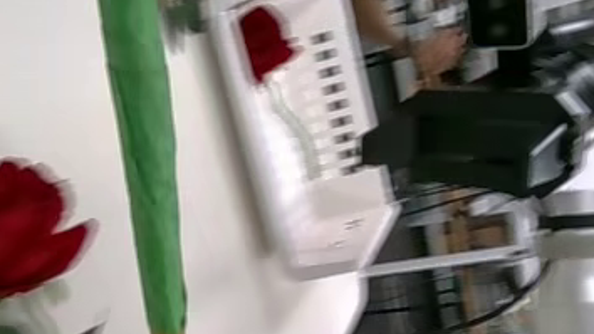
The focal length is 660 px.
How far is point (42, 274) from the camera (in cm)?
38.2
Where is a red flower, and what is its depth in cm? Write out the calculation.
Pixel: (264, 39)
Endpoints: (245, 14), (277, 69)
Span in pixels = sqrt((277 - 245)^2 + (69 - 14)^2) = 64 px
True span ≈ 7.5 cm
Depth = focal length * true span / span in pixels = 660 * 7.5 / 64 = 77.3 cm
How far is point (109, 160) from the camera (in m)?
0.57
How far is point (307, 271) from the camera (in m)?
0.83
